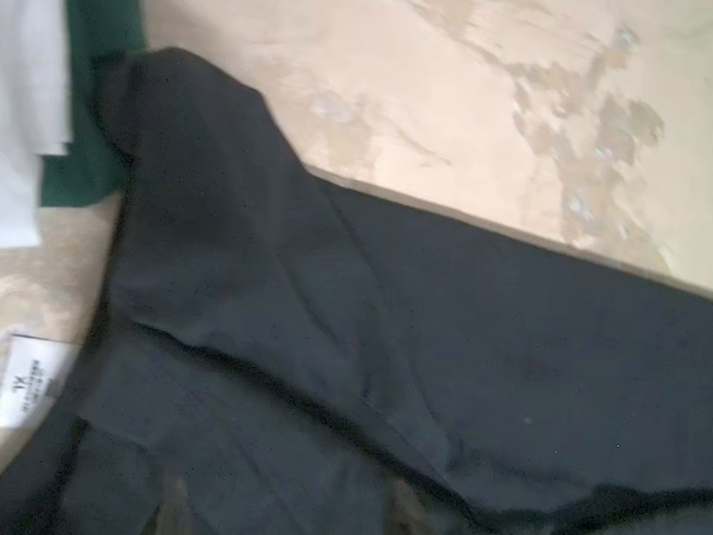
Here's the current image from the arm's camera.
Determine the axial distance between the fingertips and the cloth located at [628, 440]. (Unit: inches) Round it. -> 6
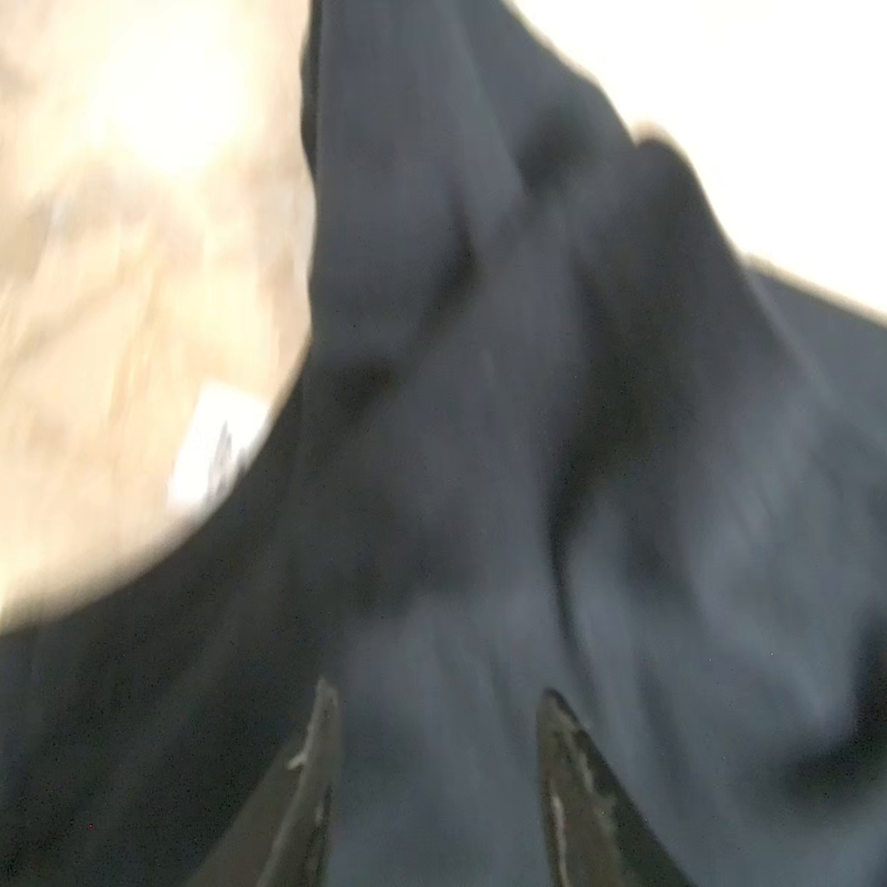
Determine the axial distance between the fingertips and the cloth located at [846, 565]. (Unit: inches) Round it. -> 2
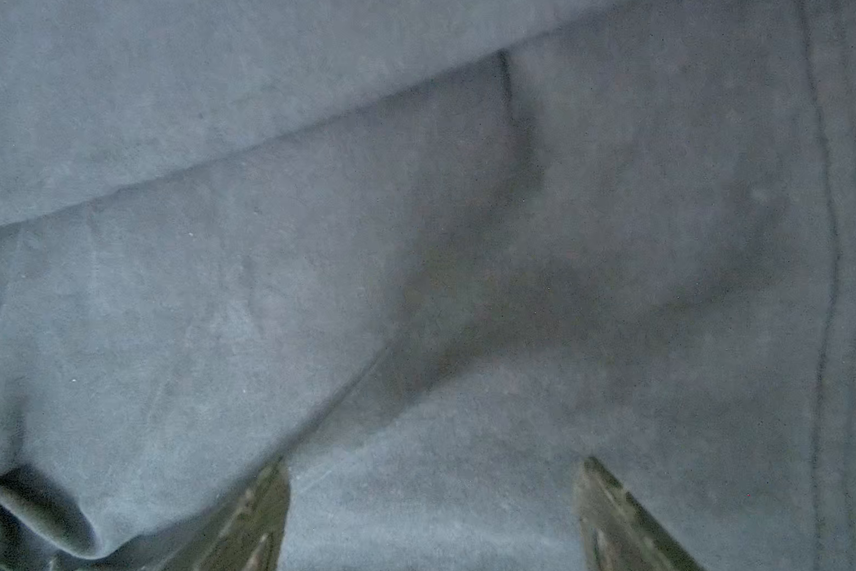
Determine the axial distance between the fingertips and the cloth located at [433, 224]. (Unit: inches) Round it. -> 2
